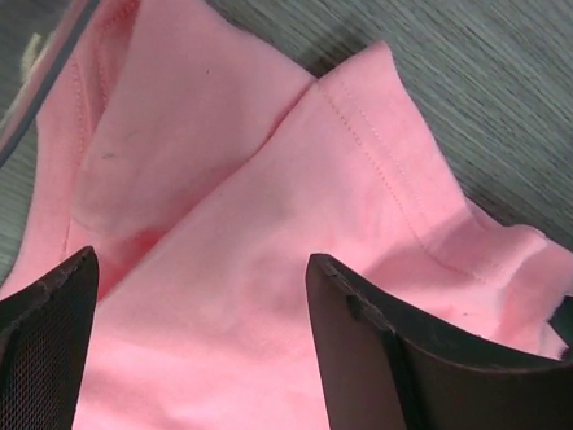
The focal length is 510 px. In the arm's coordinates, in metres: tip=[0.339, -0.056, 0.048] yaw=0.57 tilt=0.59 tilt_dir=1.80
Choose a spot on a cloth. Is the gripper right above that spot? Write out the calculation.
Cloth: pixel (209, 165)
Spot straight below the gripper: (199, 249)
Error right in the picture ≈ 0.003 m
Error up in the picture ≈ 0.027 m
Picture right, in the arm's axes = (cos(yaw), sin(yaw)) = (cos(0.57), sin(0.57)) = (0.842, 0.540)
Picture up, in the arm's axes = (-sin(yaw), cos(yaw)) = (-0.540, 0.842)
Move = error right × picture right + error up × picture up = 0.003 × (0.842, 0.540) + 0.027 × (-0.540, 0.842) = (-0.012, 0.024) m
Target = tip + move = (0.339, -0.056) + (-0.012, 0.024) = (0.327, -0.032) m
Length of the move = √((-0.012)² + 0.024²) = 0.027 m
Lined up (within 0.02 m)? 0.027 ≥ 0.02, so no
